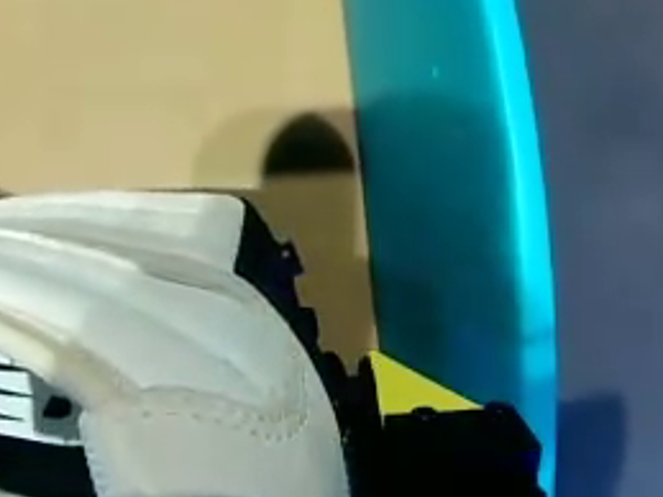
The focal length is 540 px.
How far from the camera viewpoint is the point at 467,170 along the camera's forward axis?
12.9 cm

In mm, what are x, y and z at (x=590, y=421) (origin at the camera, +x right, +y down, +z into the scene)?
(146, 104, 274)

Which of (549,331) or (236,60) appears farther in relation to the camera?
(236,60)

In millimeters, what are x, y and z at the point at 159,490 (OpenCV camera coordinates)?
(-23, 34, 67)

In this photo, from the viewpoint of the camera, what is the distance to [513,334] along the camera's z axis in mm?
116

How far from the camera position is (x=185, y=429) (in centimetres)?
7.2

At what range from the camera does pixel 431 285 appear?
0.169 meters

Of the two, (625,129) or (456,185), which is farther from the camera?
(625,129)

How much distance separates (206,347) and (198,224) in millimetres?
45

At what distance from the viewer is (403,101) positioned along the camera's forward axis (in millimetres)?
170

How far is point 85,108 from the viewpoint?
0.713 feet

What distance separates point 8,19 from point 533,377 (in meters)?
0.259

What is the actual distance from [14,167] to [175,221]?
14.7 centimetres

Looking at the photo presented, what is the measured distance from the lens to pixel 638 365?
27.6 cm

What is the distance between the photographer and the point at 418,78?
15.2cm

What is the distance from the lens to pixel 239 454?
0.073 meters

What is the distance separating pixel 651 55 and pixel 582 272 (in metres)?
0.139

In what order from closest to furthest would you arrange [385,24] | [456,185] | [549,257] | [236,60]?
[549,257] → [456,185] → [385,24] → [236,60]

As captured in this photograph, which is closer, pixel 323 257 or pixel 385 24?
pixel 385 24

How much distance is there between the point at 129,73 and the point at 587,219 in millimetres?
241

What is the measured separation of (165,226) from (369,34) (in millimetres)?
122

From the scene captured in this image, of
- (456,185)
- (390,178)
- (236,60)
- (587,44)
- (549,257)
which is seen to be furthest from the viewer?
(587,44)

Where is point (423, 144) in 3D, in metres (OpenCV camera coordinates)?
(0.028, -0.031, 0.157)
